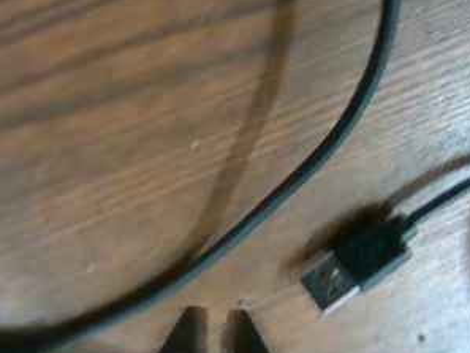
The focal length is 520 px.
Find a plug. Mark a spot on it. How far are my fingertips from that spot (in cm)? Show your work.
Where the fingertips would meet: at (222, 335), depth: about 9.5 cm
Plug: at (372, 254), depth: about 14.1 cm
Forward = object depth - fingertip depth = 14.1 - 9.5 = 4.6 cm
Right of the fingertips: about 4.1 cm
Down from the fingertips: about -0.6 cm
Straight-line distance = sqrt(forward^2 + right^2 + down^2) = sqrt(4.6^2 + 4.1^2 + (-0.6)^2) = 6.2 cm
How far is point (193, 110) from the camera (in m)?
0.129
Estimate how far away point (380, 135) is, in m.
0.140
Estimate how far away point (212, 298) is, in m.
0.144
